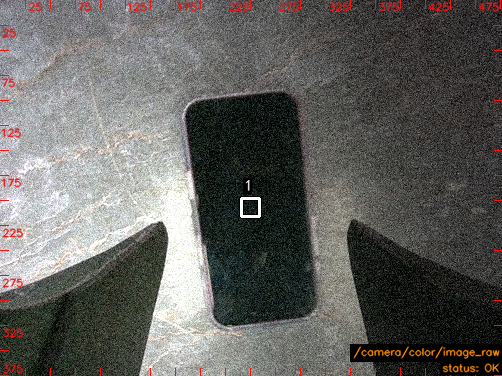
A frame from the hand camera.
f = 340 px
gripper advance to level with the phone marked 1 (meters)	0.047
